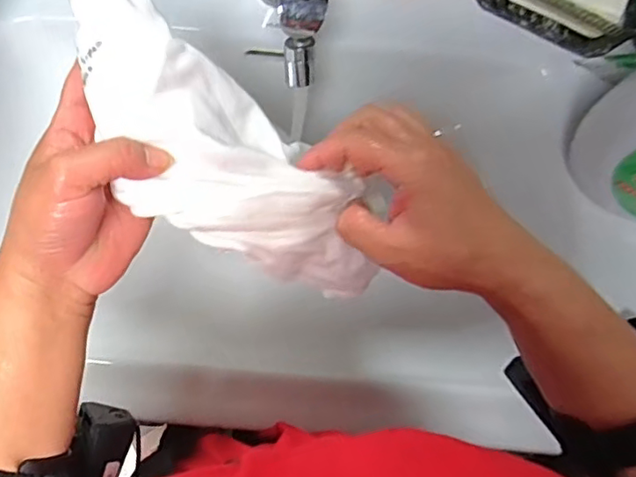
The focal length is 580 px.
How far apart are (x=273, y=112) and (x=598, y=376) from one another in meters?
0.422

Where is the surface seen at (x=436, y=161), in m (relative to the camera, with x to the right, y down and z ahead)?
(0.059, -0.044, 0.336)

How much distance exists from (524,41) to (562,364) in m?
0.426

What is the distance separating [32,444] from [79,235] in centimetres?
10.5

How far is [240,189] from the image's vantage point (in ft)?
1.043

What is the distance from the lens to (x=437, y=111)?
0.664 metres

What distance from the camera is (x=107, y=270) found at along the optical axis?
11.55 inches

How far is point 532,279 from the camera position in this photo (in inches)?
13.55

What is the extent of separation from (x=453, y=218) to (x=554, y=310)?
7.0 centimetres

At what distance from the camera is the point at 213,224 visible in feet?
1.063

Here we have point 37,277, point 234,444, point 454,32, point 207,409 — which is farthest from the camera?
point 454,32

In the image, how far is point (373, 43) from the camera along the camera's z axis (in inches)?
25.27

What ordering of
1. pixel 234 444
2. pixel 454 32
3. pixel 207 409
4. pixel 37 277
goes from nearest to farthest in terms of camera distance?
1. pixel 37 277
2. pixel 234 444
3. pixel 207 409
4. pixel 454 32

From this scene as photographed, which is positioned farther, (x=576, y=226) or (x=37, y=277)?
(x=576, y=226)

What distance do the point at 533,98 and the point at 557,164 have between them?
72mm

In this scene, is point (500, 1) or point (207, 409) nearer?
point (207, 409)

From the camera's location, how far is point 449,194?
33.4 cm

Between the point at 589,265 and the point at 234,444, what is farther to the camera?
the point at 589,265

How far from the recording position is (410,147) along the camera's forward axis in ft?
1.115

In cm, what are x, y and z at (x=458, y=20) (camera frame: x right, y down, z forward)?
(13.7, -23.0, 64.1)

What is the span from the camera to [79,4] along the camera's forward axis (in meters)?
0.258

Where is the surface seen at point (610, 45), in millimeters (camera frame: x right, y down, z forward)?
(287, -203, 671)

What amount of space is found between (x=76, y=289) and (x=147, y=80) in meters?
0.115
